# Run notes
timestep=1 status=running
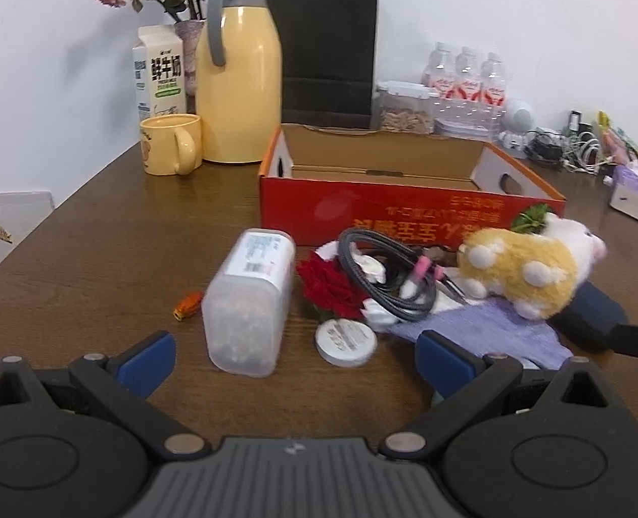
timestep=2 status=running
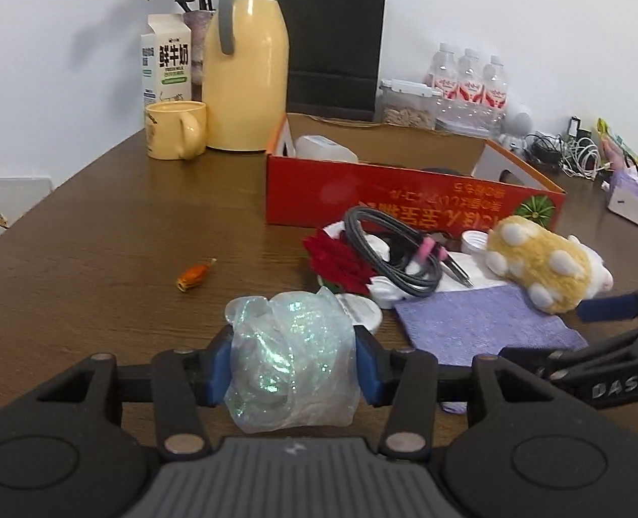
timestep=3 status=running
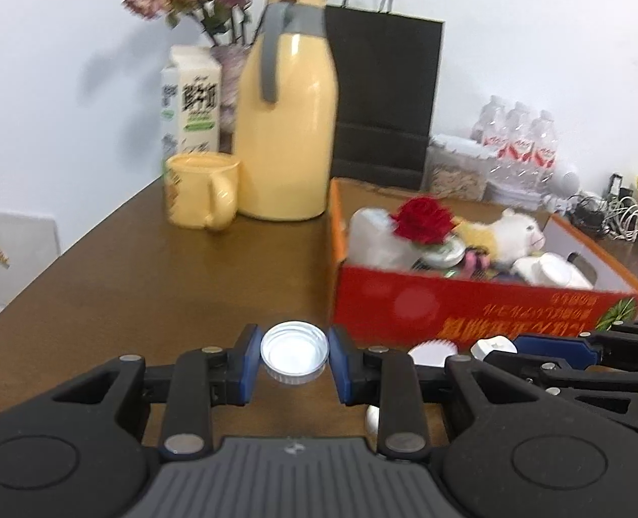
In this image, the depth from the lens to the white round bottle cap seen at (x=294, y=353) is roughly 13.8 centimeters.
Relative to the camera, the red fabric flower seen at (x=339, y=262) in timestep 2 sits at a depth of 25.9 centimeters.
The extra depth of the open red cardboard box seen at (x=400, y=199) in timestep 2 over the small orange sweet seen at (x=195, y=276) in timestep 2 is 8.2 centimeters.
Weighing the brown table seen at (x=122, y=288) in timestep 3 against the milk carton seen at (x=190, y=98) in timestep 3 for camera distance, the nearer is the brown table.
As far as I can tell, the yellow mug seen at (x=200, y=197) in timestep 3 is 42.6 centimeters from the camera.
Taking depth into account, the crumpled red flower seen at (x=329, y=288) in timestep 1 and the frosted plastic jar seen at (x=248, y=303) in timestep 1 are 7.3 centimeters apart.
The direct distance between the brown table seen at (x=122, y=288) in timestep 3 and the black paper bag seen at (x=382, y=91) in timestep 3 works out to 47.8 centimeters.
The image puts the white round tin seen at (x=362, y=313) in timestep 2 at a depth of 25.0 centimeters.
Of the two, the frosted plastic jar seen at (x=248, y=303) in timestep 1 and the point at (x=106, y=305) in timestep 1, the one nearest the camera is the frosted plastic jar seen at (x=248, y=303) in timestep 1.
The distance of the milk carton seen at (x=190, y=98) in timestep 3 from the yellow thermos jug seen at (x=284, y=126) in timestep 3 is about 16.6 centimeters.
